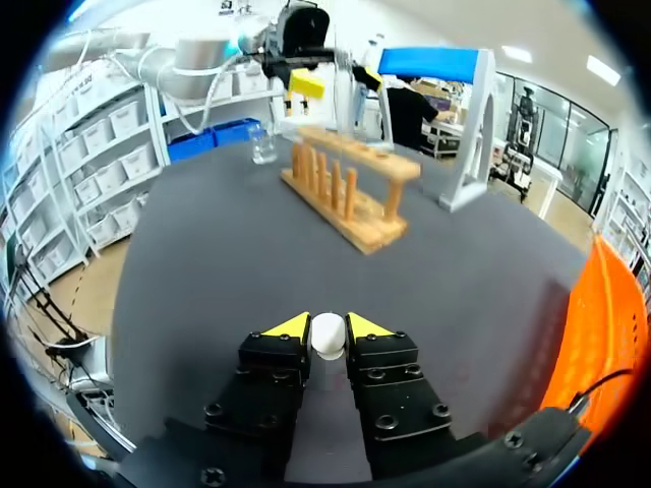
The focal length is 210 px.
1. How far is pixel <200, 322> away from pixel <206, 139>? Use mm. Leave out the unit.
1744
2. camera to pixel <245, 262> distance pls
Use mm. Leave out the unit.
216
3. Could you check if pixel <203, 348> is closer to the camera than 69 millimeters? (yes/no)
No
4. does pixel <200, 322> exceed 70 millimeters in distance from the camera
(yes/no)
Yes
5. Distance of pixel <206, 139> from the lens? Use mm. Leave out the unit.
1395
